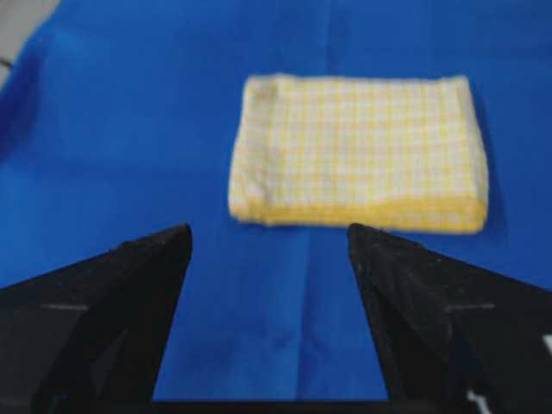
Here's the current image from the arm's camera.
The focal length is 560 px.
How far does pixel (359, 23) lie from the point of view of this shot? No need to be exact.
51 centimetres or so.
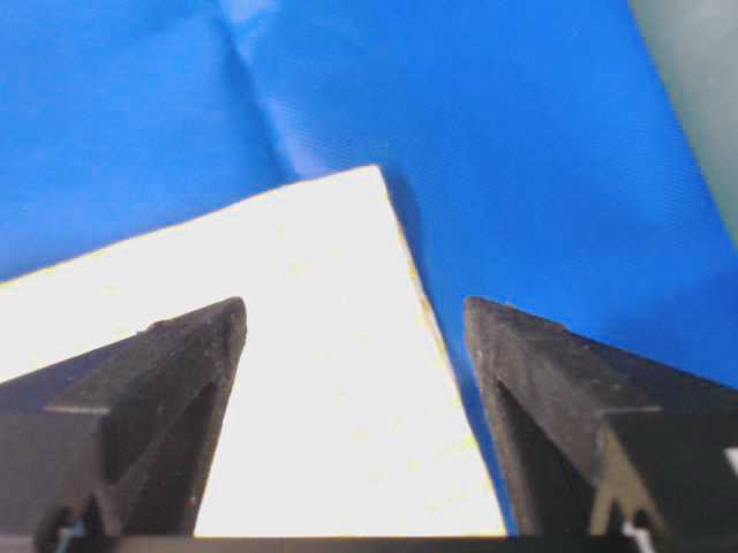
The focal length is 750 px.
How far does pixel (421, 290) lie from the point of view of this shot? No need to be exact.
24 centimetres or so.
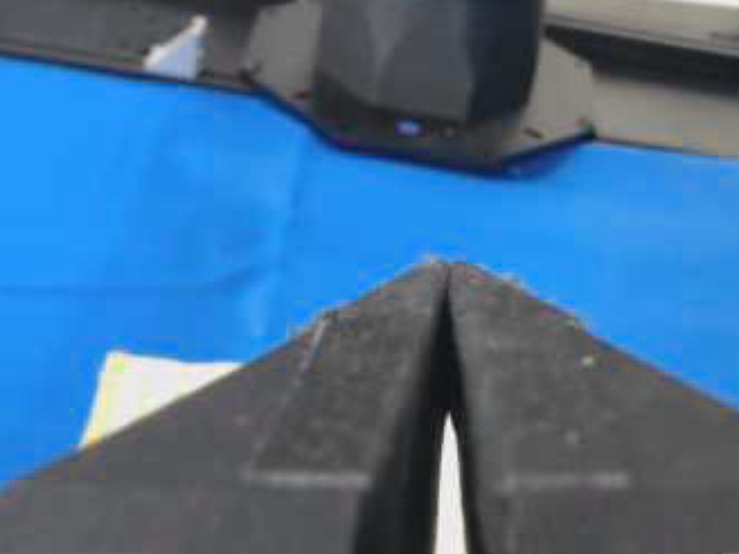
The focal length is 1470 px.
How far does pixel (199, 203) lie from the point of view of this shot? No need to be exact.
73 centimetres or so.
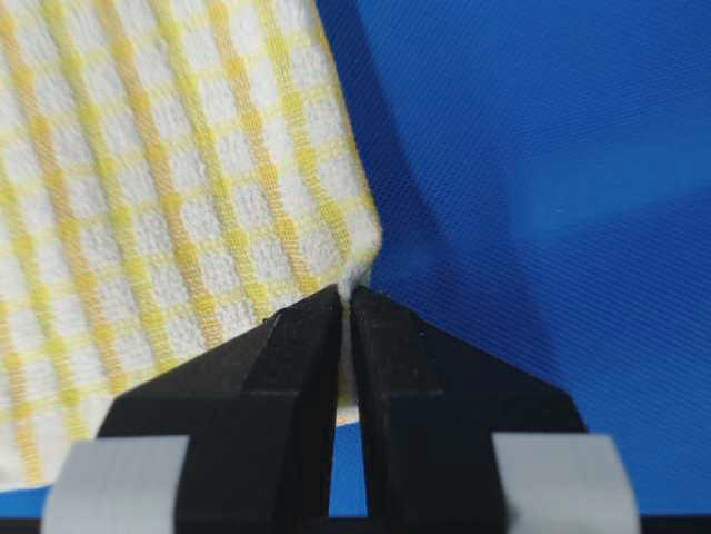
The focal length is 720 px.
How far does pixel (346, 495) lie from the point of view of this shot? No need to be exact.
19 centimetres or so.
